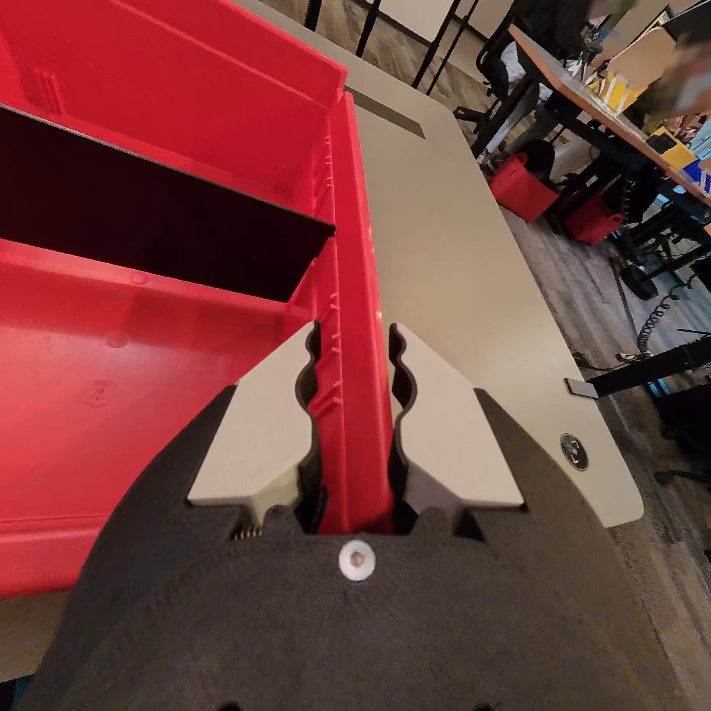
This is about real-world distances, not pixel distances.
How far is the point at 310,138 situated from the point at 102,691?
293 mm

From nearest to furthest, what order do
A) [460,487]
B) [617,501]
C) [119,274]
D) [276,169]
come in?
1. [460,487]
2. [119,274]
3. [276,169]
4. [617,501]

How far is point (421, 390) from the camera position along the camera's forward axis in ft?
0.302

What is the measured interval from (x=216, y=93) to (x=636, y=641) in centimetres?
31.4

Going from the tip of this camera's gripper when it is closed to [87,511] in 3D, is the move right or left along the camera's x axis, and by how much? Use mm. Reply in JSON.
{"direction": "left", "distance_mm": 117}

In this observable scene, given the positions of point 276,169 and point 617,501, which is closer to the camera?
point 276,169

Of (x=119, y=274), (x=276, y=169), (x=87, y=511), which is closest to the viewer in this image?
(x=87, y=511)

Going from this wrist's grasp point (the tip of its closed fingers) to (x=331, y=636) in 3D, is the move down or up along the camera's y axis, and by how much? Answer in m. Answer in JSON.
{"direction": "down", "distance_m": 0.054}

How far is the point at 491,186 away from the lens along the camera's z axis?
2.373m

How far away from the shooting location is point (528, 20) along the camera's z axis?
2.051m

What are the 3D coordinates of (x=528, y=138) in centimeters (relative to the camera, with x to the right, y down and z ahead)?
(140.7, -176.6, 243.0)

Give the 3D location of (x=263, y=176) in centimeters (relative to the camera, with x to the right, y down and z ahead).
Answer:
(-8.0, -15.4, 25.7)

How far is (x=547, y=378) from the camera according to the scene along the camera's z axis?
1.056 ft

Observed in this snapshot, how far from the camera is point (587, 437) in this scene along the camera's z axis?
303mm

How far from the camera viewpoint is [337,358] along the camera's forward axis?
0.135 m

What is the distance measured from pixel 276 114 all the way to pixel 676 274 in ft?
17.851

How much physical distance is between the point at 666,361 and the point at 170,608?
1.603 meters

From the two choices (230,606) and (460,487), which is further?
(460,487)

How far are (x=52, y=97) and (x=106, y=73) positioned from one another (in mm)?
42

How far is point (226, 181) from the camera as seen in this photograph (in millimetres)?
248

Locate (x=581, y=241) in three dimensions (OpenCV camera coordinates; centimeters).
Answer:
(212.4, -107.0, 280.2)

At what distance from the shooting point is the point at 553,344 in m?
0.360

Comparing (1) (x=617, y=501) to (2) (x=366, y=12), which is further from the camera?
(2) (x=366, y=12)

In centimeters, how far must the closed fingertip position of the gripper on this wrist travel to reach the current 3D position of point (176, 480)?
10.5

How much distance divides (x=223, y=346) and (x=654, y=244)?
179.29 inches

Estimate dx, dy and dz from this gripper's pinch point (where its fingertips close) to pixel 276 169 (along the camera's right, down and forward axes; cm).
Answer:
(-6.7, -14.3, 10.1)

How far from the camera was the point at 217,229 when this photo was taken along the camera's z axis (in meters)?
0.158
